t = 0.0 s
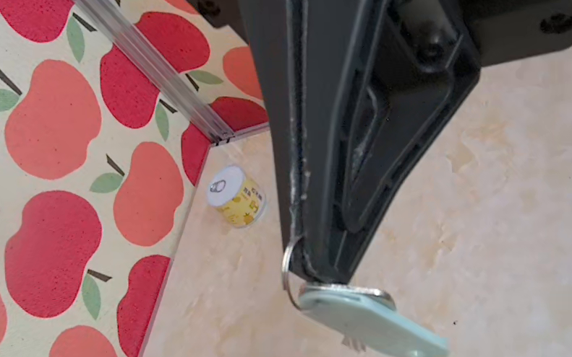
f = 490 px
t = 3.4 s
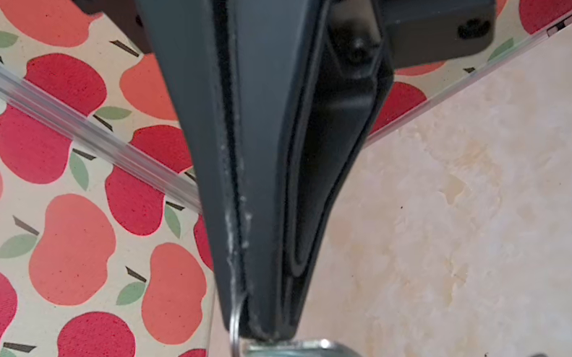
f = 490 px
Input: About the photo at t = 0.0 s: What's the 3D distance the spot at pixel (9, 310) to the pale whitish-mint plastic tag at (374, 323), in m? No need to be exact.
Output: 0.67 metres
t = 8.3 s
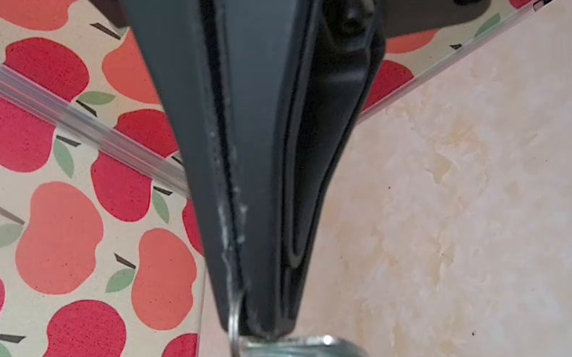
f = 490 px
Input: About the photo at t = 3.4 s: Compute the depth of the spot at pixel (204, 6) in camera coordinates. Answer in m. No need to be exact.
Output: 0.10 metres
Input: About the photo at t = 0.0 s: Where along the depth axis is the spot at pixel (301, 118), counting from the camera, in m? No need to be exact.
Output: 0.12 metres
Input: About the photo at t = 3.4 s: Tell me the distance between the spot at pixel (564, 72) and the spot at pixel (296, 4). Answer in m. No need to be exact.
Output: 0.60 metres
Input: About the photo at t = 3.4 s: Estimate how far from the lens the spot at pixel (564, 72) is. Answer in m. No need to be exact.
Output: 0.60 metres
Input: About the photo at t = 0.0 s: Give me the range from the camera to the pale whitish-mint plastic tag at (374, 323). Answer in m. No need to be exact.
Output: 0.12 metres
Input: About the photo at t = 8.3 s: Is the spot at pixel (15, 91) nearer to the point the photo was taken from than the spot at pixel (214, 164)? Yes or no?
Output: no
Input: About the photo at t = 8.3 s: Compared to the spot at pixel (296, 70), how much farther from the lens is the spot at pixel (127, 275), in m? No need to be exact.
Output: 0.75 metres
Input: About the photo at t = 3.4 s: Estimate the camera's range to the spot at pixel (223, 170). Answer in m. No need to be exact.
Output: 0.10 metres
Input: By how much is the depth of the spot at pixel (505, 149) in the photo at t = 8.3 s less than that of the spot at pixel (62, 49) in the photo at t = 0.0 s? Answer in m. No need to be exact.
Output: 0.20 metres
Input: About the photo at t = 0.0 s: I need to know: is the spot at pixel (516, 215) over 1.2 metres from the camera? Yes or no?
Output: no
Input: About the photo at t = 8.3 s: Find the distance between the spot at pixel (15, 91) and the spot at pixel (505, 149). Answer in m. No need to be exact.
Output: 0.73 metres
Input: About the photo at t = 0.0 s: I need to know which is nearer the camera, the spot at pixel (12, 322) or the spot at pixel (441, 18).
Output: the spot at pixel (441, 18)
